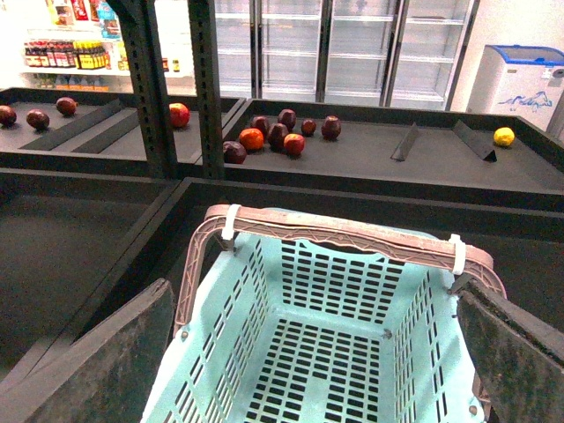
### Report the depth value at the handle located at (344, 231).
11.9 inches.

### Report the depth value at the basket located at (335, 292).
22.2 inches.

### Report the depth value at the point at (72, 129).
52.9 inches.

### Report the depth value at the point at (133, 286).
24.1 inches.

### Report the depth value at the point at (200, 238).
12.3 inches.

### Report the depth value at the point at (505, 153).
51.4 inches.

